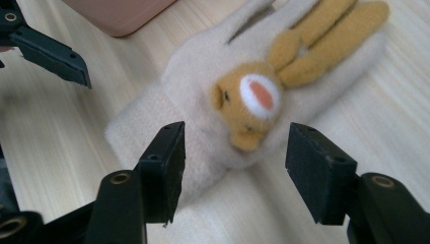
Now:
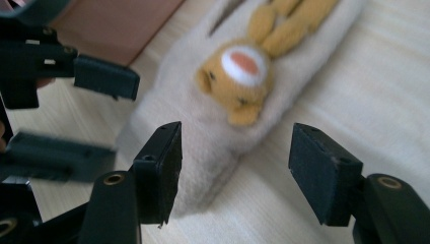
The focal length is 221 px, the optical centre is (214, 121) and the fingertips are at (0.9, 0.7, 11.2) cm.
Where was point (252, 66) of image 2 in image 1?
[268, 100]
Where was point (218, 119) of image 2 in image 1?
[220, 134]
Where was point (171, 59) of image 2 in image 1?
[185, 57]
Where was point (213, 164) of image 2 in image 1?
[207, 176]
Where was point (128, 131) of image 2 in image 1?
[124, 121]
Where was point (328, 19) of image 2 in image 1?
[344, 62]
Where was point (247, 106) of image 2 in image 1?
[252, 132]
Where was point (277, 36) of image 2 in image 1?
[296, 69]
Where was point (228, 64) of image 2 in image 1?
[246, 92]
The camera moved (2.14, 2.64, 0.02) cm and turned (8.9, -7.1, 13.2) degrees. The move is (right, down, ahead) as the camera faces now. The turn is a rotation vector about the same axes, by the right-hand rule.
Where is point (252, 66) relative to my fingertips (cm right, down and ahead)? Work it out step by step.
In image 1: (268, 100)
Lens distortion: small
Without the rotation = (268, 100) rotated by (-8.9, 7.1, -13.2) degrees = (295, 119)
Disparity in y = 119 − 66 = 53 px
Pixels from centre = 119 − 121 = -2 px
Depth = (focal length × move down − pixels from centre × move ahead) / disparity = (221 × 2.64 − (-2) × 0.02) / 53 = (583.44 − (-0.04)) / 53 = 583.48 / 53 = 11.0 cm
Right of the camera = (x − centre x) × depth / focal length = (252 − 214) × 11.0 / 221 = 1.9 cm
Down from the camera = (y − centre y) × depth / focal length = (66 − 121) × 11.0 / 221 = -2.7 cm
Offset = (right, down, depth) − fingertips = (1.9, -2.7, 11.0) − (0.9, 0.7, 11.2) = (1.0, -3.4, -0.2) cm
Is that point where the fingertips would close? no
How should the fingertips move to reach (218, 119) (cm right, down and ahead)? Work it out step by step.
In image 1: (220, 134)
Lens distortion: small
Without the rotation = (220, 134) rotated by (-8.9, 7.1, -13.2) degrees = (255, 164)
Disparity in y = 164 − 119 = 45 px
Pixels from centre = 164 − 121 = 43 px
Depth = (focal length × move down − pixels from centre × move ahead) / disparity = (221 × 2.64 − 43 × 0.02) / 45 = (583.44 − 0.86) / 45 = 582.58 / 45 = 12.9 cm
Right of the camera = (x − centre x) × depth / focal length = (218 − 214) × 12.9 / 221 = 0.2 cm
Down from the camera = (y − centre y) × depth / focal length = (119 − 121) × 12.9 / 221 = -0.1 cm
Offset = (right, down, depth) − fingertips = (0.2, -0.1, 12.9) − (0.9, 0.7, 11.2) = (-0.7, -0.8, 1.7) cm
Is that point where the fingertips would close? no
